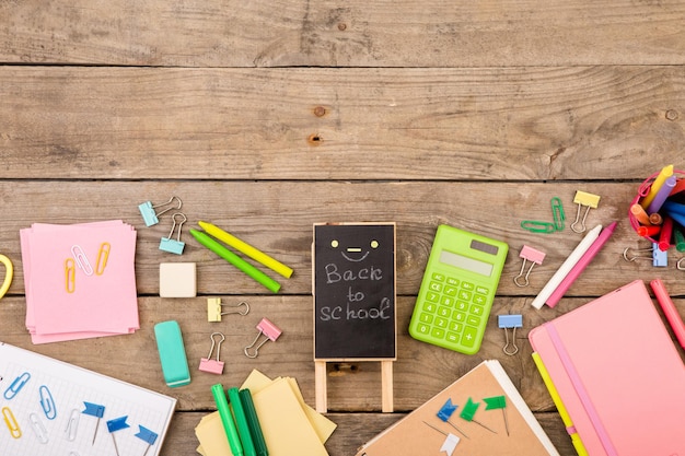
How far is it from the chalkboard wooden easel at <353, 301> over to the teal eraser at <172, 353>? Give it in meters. 0.154 m.
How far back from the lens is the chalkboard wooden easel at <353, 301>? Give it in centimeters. 83.4 cm.
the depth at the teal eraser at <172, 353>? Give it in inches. 33.7 in.
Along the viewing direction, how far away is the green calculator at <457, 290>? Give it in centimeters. 85.4 cm.
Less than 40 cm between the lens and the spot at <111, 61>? No.
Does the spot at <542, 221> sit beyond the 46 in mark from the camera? No.
